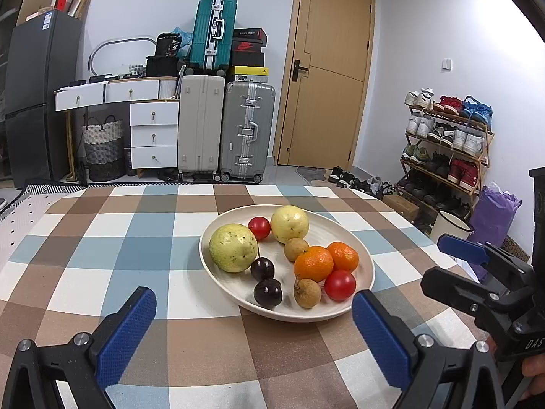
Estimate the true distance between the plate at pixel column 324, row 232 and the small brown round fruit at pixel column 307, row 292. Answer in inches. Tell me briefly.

Best guess: 6.4 inches.

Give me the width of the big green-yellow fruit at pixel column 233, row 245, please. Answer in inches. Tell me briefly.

Best guess: 2.2 inches.

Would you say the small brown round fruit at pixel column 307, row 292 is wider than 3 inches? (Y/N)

N

